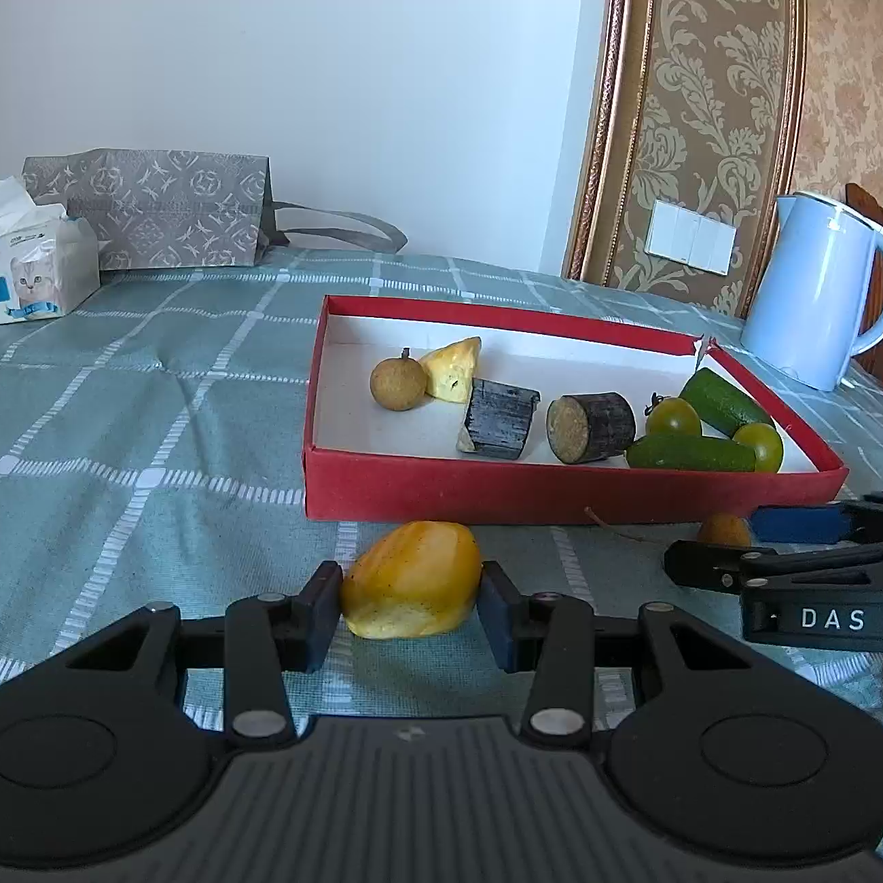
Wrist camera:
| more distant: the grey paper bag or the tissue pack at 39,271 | the grey paper bag |
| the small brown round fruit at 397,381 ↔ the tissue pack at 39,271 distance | 32.6 cm |
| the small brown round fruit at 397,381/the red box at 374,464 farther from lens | the small brown round fruit |
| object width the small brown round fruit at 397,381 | 3.0 cm |
